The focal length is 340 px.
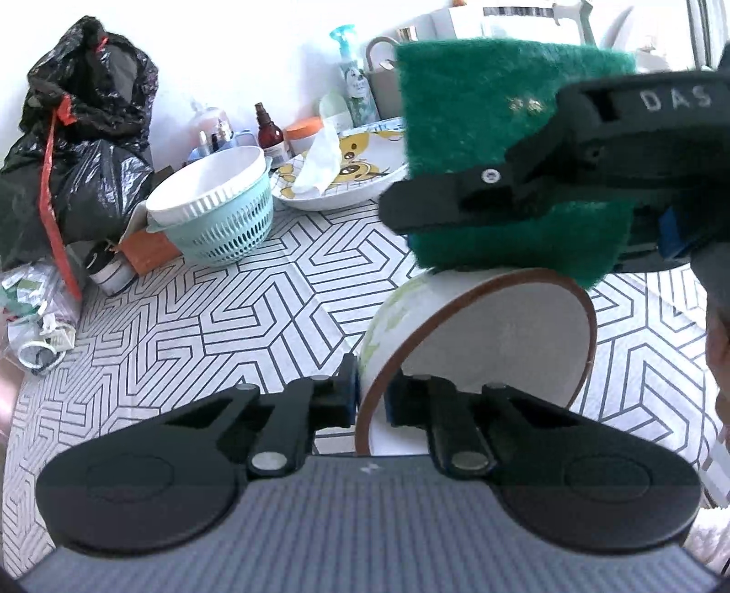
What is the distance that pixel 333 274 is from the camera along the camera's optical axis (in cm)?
31.2

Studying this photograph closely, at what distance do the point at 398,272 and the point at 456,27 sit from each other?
573 mm

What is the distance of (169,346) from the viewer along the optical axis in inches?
11.75

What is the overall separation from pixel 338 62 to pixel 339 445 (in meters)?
0.62

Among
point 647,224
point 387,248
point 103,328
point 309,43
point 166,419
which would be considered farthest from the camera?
point 309,43

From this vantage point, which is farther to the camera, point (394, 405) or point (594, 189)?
point (394, 405)

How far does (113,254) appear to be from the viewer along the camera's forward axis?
1.256 ft

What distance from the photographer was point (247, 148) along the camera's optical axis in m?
0.36

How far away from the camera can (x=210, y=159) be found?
37.7cm

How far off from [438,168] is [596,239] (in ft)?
0.22

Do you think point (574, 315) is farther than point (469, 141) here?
Yes

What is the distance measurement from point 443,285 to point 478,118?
57 mm

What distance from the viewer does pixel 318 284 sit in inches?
12.15

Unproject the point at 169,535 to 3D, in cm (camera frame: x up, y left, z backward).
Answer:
(-3.8, 3.1, -3.7)

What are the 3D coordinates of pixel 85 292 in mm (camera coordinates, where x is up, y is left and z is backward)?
(0, 493, -451)

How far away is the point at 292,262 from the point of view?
0.34m

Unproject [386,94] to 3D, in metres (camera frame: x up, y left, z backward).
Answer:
(0.373, -0.039, -0.553)

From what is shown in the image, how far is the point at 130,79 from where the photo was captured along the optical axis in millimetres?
346

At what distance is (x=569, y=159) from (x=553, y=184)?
0.01 meters

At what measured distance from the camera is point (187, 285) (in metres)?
0.37

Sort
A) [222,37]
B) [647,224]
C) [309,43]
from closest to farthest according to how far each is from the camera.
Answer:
[647,224] < [222,37] < [309,43]

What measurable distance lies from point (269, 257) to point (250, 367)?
144 mm

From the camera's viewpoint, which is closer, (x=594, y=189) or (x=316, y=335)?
(x=594, y=189)
